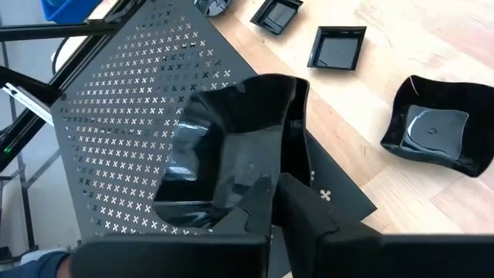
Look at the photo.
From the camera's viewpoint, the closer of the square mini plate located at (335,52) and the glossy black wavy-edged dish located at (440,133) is the glossy black wavy-edged dish.
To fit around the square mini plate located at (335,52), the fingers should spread 5.9 centimetres.
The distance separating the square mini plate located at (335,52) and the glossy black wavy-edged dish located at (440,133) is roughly 15.5 centimetres.
